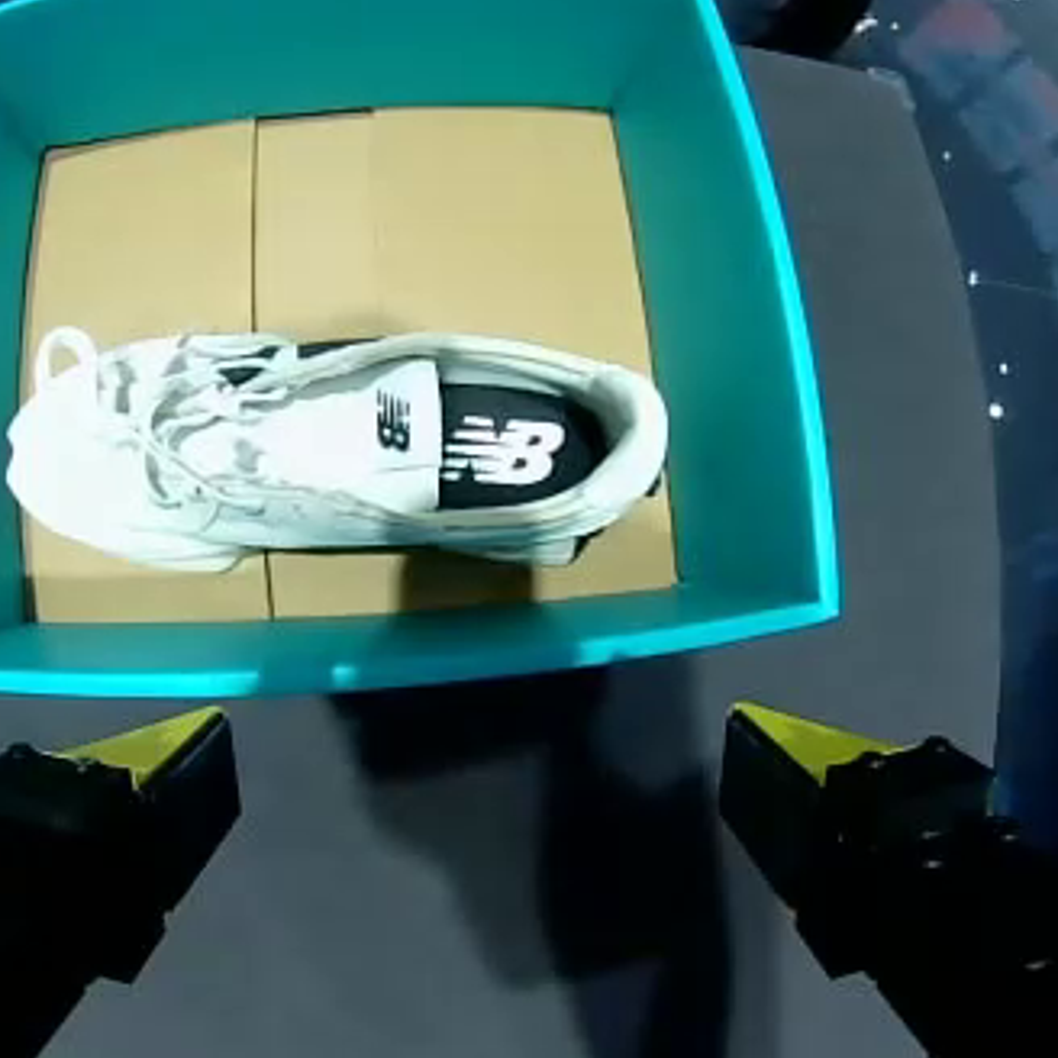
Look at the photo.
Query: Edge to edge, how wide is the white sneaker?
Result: About 0.075 meters, judging by the image.
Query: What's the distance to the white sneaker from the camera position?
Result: I'd say 0.240 meters.
